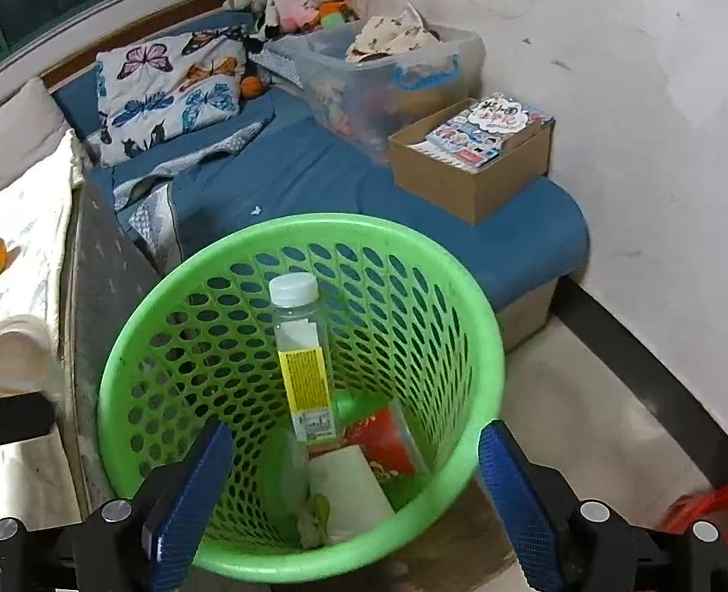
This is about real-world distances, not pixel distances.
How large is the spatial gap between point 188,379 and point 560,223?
660 millimetres

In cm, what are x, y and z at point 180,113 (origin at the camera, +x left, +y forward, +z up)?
(62.7, 125.2, 63.7)

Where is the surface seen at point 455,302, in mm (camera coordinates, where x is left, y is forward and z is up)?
(-59, 269, -4)

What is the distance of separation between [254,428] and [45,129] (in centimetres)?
149.1

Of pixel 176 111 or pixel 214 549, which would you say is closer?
pixel 214 549

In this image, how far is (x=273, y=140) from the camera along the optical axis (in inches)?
41.21

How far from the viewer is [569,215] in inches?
27.86

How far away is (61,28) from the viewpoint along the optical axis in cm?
142.9

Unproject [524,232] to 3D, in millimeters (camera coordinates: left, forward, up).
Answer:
(-278, 688, 112)

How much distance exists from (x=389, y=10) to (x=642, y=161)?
2.556ft

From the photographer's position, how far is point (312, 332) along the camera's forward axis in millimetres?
335

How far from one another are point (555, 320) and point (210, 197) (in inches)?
34.21

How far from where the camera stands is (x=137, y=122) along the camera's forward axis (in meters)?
1.252

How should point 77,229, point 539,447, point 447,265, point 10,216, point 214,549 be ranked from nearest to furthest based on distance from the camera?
1. point 214,549
2. point 447,265
3. point 77,229
4. point 10,216
5. point 539,447

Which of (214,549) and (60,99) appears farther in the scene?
(60,99)

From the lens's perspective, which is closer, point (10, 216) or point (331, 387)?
point (331, 387)

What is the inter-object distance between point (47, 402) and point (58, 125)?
1.607 metres

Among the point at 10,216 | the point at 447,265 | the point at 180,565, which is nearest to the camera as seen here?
the point at 180,565

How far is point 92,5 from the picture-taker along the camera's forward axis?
150.4 centimetres

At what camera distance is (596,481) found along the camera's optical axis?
26.90 inches

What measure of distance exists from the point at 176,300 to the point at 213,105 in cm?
120.7

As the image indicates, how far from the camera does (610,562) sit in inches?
2.21

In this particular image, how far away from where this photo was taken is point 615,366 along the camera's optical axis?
2.692ft
